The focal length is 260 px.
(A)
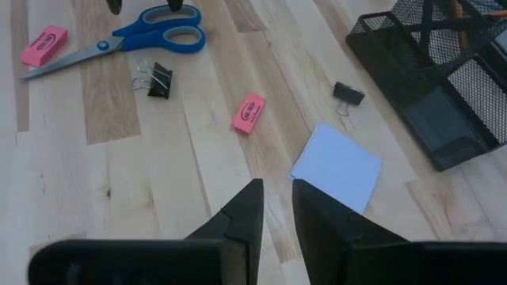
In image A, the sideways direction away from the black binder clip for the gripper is right.
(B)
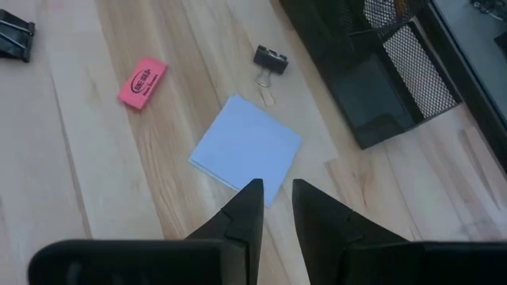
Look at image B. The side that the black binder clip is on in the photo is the left.
